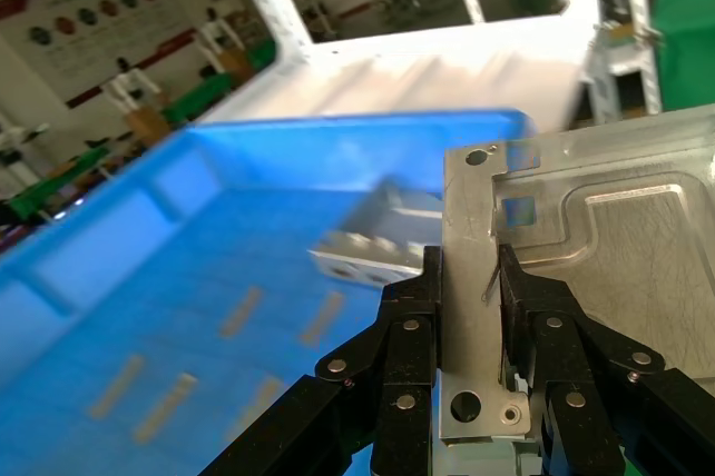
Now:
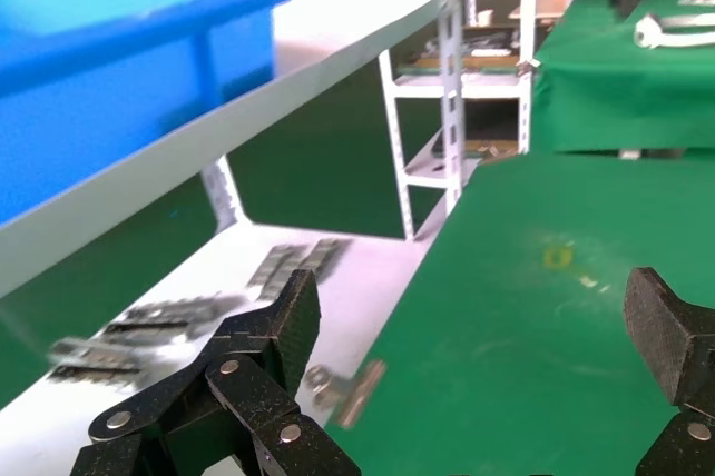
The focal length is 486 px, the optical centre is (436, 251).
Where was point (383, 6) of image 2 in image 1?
[538, 58]
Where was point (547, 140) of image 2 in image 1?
[685, 107]
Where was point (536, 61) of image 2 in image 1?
[655, 30]
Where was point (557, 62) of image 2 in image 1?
[677, 24]
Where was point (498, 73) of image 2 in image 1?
[612, 47]
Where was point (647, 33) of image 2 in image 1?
out of view
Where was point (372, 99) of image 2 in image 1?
hidden
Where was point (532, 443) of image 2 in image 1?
out of view
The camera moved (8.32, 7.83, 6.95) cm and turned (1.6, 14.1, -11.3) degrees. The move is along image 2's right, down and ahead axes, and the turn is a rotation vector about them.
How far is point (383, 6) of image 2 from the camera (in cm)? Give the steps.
Same point in image 1: (538, 58)
Lens distortion: small
Without the rotation = (538, 58) rotated by (-1.6, -14.1, 11.3) degrees = (450, 90)
Disparity in y = 90 - 6 = 84 px
Pixels from centre = 90 - 251 = -161 px
Depth = (focal length · move down - pixels from centre · move ahead) / disparity = (486 · 7.83 - (-161) · 6.95) / 84 = (3805.38 - (-1118.95)) / 84 = 4924.33 / 84 = 58.6 cm
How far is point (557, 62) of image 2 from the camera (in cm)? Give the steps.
Same point in image 1: (677, 24)
Lens distortion: small
Without the rotation = (677, 24) rotated by (-1.6, -14.1, 11.3) degrees = (574, 95)
Disparity in y = 95 - 62 = 33 px
Pixels from centre = 95 - 251 = -156 px
Depth = (focal length · move down - pixels from centre · move ahead) / disparity = (486 · 7.83 - (-156) · 6.95) / 33 = (3805.38 - (-1084.2)) / 33 = 4889.58 / 33 = 148.2 cm
